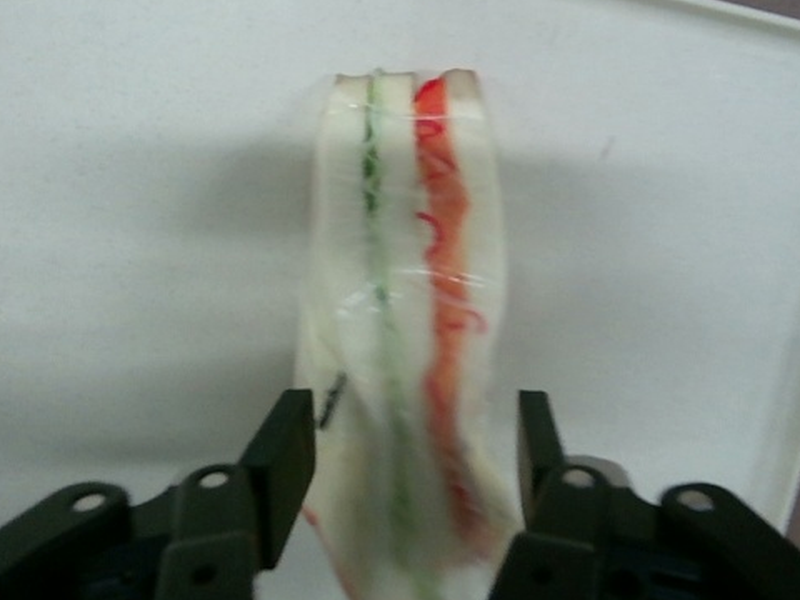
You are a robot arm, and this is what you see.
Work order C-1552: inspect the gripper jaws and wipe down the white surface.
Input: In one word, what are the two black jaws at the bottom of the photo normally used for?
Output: Gripping
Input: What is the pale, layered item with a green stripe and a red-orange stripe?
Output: A sandwich in clear wrap
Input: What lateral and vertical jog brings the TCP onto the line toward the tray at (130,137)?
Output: Left: 3.5 in and up: 2.7 in
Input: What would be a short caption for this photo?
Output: Gripper reaching for a wrapped sandwich
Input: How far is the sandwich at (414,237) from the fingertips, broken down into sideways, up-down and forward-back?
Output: Left: 0.1 in, up: 1.7 in and forward: 0.8 in
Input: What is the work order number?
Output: The work order number is C-1552.
